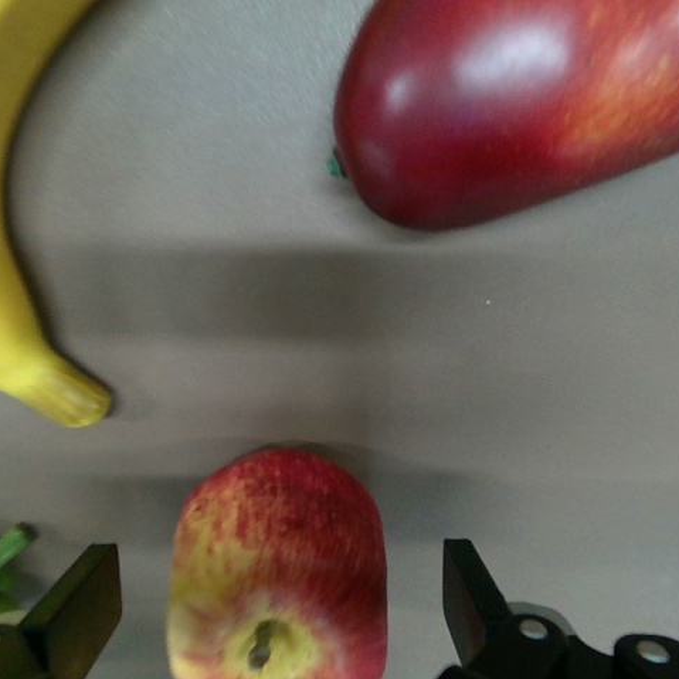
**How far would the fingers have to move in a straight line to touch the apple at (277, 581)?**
2.3 centimetres

